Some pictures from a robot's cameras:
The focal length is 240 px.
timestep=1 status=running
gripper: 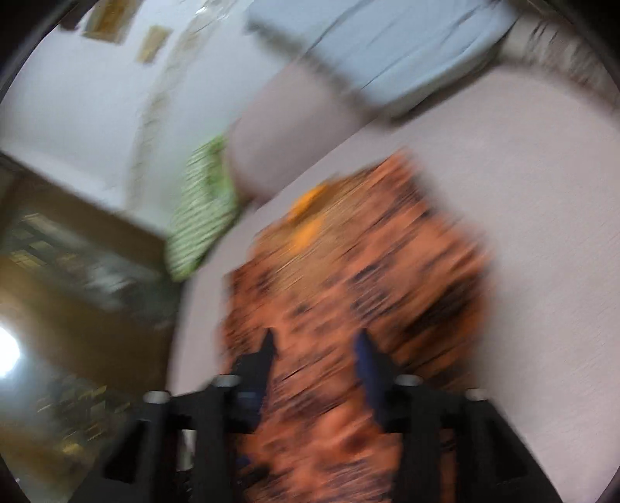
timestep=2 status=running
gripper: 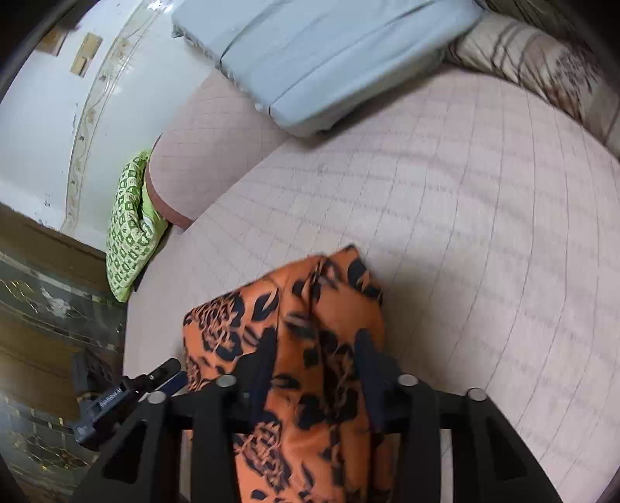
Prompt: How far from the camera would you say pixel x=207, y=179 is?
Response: 19.5 in

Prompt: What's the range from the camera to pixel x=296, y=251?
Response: 10.3 in

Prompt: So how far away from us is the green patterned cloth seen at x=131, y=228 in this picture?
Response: 22.5 in

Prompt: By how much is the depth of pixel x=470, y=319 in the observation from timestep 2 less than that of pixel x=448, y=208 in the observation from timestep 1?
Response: 3.7 in

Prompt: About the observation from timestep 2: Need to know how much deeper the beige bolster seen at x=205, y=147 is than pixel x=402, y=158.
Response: 8.8 in

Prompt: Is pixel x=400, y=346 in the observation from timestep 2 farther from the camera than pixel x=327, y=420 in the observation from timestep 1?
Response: no

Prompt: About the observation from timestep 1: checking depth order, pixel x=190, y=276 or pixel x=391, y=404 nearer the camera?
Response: pixel x=391, y=404

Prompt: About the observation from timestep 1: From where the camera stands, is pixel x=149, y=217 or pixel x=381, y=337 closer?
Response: pixel x=381, y=337

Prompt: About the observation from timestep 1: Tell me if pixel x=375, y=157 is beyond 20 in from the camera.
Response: no

